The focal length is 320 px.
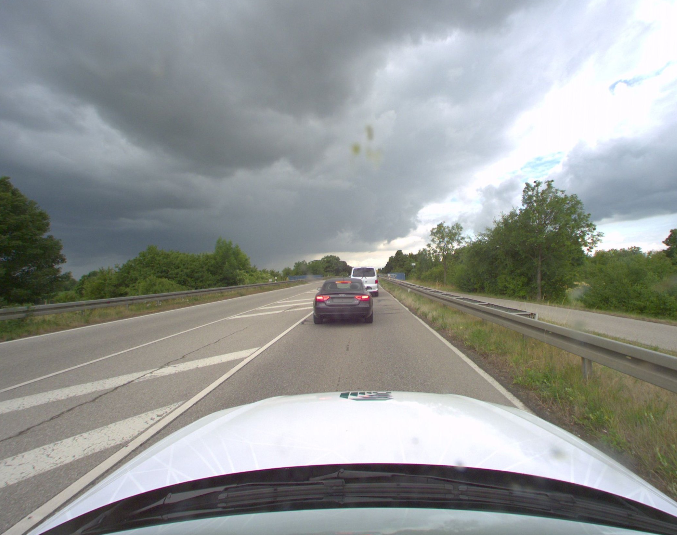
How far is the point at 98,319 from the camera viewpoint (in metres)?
11.6

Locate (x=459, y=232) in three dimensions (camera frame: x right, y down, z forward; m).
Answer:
(11.60, -3.24, 29.34)

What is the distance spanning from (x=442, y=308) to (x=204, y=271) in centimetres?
2407

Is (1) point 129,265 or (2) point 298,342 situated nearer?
(2) point 298,342

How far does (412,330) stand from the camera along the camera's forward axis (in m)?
8.16

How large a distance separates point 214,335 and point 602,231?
54.3ft

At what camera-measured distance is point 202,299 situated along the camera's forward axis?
751 inches

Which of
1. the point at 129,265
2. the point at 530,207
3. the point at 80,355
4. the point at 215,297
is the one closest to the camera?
the point at 80,355

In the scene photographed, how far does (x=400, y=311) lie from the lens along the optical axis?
1249 centimetres

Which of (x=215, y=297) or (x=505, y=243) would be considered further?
(x=215, y=297)

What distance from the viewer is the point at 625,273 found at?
11.0 metres

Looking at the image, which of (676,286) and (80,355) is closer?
(80,355)

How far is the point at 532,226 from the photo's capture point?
14263mm

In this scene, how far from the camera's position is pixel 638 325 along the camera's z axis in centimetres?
776

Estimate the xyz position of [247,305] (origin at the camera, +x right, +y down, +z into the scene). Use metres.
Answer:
(-4.61, 1.94, 16.54)

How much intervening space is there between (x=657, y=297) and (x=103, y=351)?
15.6 metres

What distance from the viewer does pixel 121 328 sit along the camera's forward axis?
32.9 ft

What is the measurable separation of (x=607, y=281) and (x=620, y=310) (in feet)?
5.08

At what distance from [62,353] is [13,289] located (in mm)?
18400

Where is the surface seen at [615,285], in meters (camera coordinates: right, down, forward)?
(10.34, 0.65, 11.00)

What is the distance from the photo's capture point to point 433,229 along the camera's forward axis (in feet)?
101

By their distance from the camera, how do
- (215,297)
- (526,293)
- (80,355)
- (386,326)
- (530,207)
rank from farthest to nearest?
(215,297) → (526,293) → (530,207) → (386,326) → (80,355)

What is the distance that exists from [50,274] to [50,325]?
12943 mm
